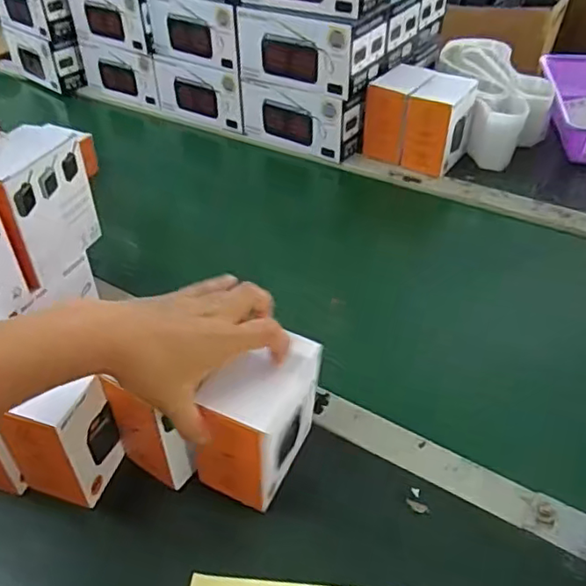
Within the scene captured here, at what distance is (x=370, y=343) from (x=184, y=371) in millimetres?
646

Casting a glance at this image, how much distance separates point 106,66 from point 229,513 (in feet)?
2.88

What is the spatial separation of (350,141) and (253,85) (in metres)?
0.17

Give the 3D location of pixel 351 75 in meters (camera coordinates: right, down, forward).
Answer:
(0.079, -0.297, 0.811)

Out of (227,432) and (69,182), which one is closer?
(227,432)

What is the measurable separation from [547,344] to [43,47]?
1006 millimetres

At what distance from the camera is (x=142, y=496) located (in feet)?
1.60

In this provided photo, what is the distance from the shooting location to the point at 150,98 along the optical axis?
104.4 cm

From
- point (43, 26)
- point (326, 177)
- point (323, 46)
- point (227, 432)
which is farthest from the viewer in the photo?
point (43, 26)

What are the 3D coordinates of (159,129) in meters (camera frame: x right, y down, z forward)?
(-0.249, -0.303, 1.077)

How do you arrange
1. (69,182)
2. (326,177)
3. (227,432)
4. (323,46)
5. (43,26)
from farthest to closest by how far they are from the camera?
(43,26) → (326,177) → (323,46) → (69,182) → (227,432)

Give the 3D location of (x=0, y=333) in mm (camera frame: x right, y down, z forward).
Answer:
(-165, 23, 319)

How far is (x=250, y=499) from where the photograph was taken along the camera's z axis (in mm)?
466

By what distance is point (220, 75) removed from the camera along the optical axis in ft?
3.04

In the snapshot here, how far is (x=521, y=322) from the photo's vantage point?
3.006 ft

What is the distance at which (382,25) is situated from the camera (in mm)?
828

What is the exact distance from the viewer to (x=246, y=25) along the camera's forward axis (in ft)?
2.79

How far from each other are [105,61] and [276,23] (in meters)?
0.38

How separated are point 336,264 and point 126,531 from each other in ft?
2.02

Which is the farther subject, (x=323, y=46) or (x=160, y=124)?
(x=160, y=124)

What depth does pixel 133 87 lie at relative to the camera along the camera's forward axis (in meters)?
1.06

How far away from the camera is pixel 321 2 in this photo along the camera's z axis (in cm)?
79.0

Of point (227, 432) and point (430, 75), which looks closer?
point (227, 432)
